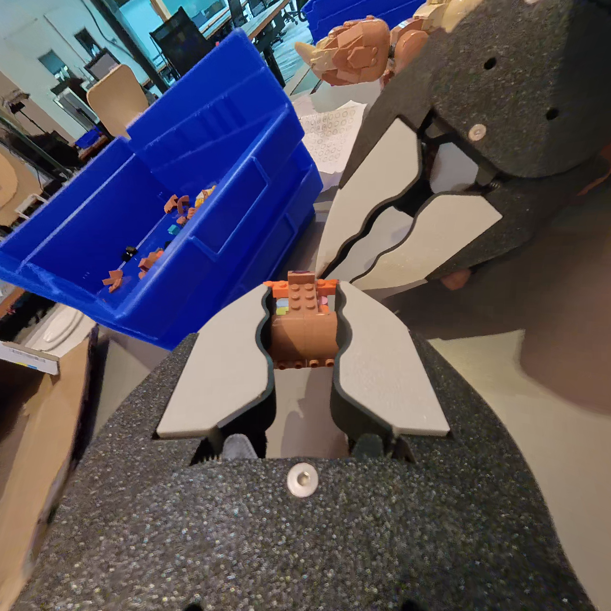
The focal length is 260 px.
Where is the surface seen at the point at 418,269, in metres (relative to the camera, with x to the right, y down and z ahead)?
(0.058, -0.019, 0.131)

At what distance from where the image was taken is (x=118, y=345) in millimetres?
315

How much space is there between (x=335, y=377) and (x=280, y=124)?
0.203 meters

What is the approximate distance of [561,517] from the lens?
107mm

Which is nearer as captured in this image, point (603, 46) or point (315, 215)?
point (603, 46)

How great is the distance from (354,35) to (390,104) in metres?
0.223

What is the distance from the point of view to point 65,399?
29.1 centimetres

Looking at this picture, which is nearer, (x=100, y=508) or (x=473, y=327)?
(x=100, y=508)

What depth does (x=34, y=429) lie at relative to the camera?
28.7 cm

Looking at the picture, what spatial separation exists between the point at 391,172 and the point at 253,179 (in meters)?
0.104

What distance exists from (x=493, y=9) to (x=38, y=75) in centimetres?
784.7

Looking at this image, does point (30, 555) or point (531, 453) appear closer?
point (531, 453)

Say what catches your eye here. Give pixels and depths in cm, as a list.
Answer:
- orange cross plate (281,287): 15.2 cm
- larger brown brick model (357,49): 25.8 cm
- cardboard box (39,413): 29.8 cm
- printed sheet (327,138): 29.4 cm
- small brown brick assembly (303,333): 12.1 cm
- blue plastic bin (231,205): 17.7 cm

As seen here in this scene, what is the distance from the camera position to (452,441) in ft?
0.197

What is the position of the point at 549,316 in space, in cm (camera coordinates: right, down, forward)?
(13.8, 0.6, 14.5)

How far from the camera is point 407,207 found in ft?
0.531

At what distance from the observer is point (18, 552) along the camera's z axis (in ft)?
0.683

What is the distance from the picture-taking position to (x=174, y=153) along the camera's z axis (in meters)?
0.317
